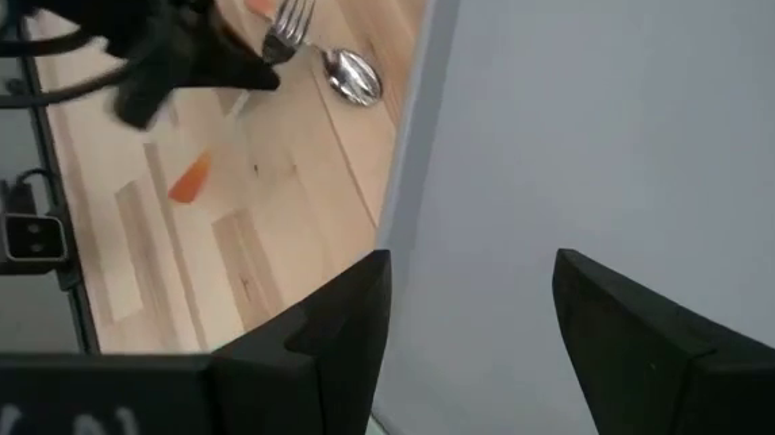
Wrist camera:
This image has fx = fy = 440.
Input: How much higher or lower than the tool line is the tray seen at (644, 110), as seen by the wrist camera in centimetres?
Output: Up 0.7 cm
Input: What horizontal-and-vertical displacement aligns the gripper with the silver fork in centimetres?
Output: Left 13.4 cm / up 6.8 cm
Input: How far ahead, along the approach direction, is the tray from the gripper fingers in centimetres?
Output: Approx. 19.4 cm
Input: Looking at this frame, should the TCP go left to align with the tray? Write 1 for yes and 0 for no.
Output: 0
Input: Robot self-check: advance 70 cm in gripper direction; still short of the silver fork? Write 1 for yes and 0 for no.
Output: 0
